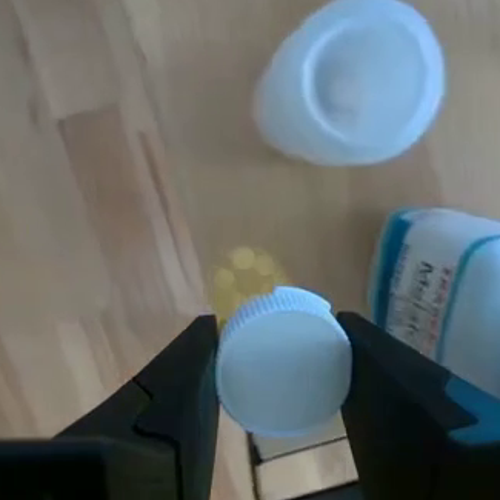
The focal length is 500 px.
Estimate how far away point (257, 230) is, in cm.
16.1
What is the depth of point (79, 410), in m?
0.330
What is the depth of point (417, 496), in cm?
6.7
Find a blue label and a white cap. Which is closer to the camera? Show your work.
Blue label: at (425, 286), depth: about 12.3 cm
White cap: at (280, 362), depth: about 9.0 cm
Compare the depths: 9.0 < 12.3
Closer to the camera: white cap
